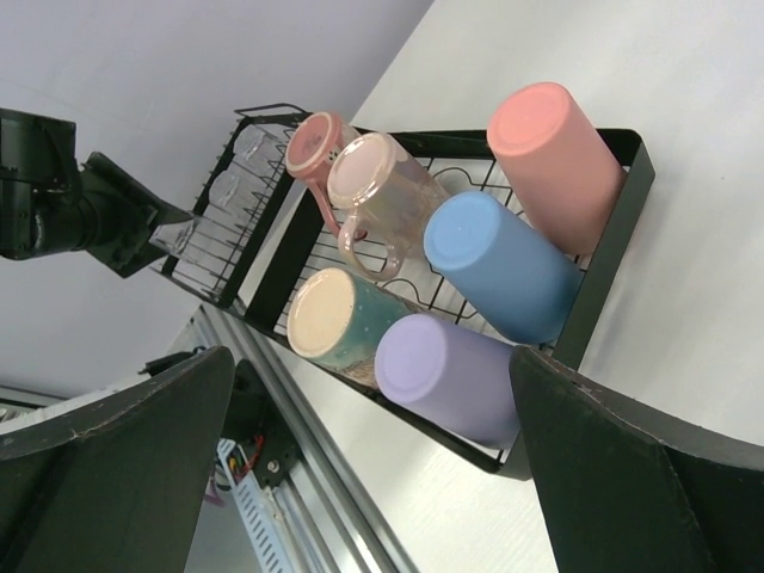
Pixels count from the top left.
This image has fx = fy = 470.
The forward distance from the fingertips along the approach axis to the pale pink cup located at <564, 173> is nineteen centimetres.
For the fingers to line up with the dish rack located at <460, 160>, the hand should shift nine centimetres to the right.
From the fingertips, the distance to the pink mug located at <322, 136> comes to forty-one centimetres.
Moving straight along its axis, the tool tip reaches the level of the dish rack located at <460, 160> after thirty-eight centimetres.
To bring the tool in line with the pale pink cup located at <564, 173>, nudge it right.
